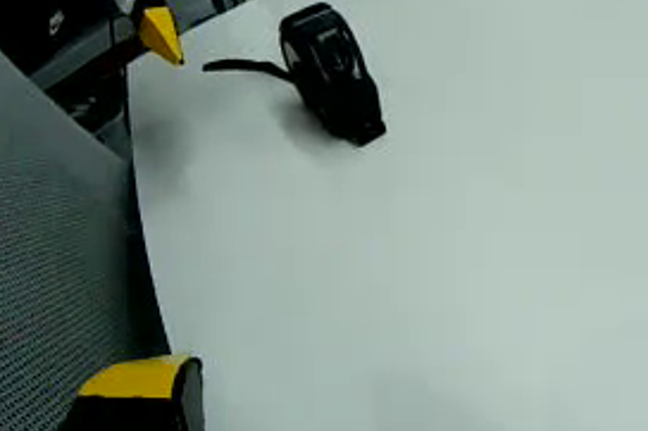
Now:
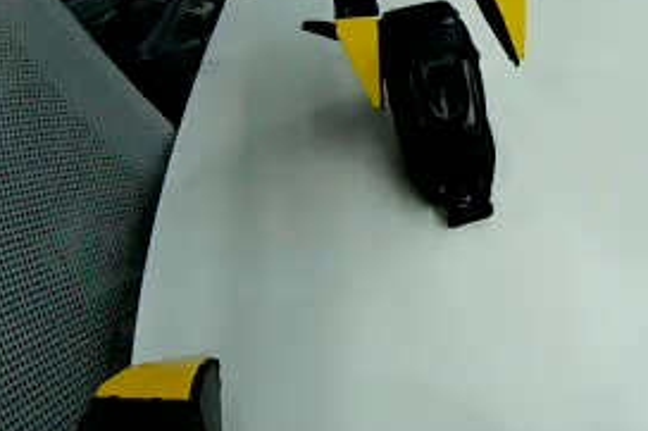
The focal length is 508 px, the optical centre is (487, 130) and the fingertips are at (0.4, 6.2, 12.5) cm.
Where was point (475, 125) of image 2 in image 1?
[360, 75]
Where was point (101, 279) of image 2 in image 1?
[92, 296]
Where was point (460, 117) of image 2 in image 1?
[350, 69]
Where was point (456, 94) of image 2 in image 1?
[344, 53]
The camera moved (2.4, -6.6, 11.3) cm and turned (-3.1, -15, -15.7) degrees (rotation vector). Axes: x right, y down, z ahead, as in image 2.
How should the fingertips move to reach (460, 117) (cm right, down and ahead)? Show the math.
Same point in image 1: (350, 69)
Lens distortion: small
Without the rotation = (350, 69) rotated by (3.1, 15, 15.7) degrees = (509, 27)
Disparity in y = 27 - 117 = -90 px
Pixels from centre = 27 - 130 = -103 px
Depth = (focal length * move down - pixels from centre * move ahead) / disparity = (508 * (-6.6) - (-103) * 11.3) / (-90) = (-3352.8 - (-1163.9)) / (-90) = -2188.9 / (-90) = 24.3 cm
Right of the camera = (x - centre x) * depth / focal length = (460 - 487) * 24.3 / 508 = -1.3 cm
Down from the camera = (y - centre y) * depth / focal length = (117 - 130) * 24.3 / 508 = -0.6 cm
Offset = (right, down, depth) - fingertips = (-1.3, -0.6, 24.3) - (0.4, 6.2, 12.5) = (-1.7, -6.8, 11.8) cm
Would the fingertips close on that exact spot? no
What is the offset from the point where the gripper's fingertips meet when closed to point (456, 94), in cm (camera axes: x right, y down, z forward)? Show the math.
Same point in image 1: (344, 53)
Lens distortion: small
Without the rotation = (344, 53) rotated by (3.1, 15, 15.7) degrees = (507, 10)
Disparity in y = 10 - 94 = -84 px
Pixels from centre = 10 - 130 = -120 px
Depth = (focal length * move down - pixels from centre * move ahead) / disparity = (508 * (-6.6) - (-120) * 11.3) / (-84) = (-3352.8 - (-1356)) / (-84) = -1996.8 / (-84) = 23.8 cm
Right of the camera = (x - centre x) * depth / focal length = (456 - 487) * 23.8 / 508 = -1.5 cm
Down from the camera = (y - centre y) * depth / focal length = (94 - 130) * 23.8 / 508 = -1.7 cm
Offset = (right, down, depth) - fingertips = (-1.5, -1.7, 23.8) - (0.4, 6.2, 12.5) = (-1.9, -7.9, 11.3) cm
Would the fingertips close on that exact spot? no
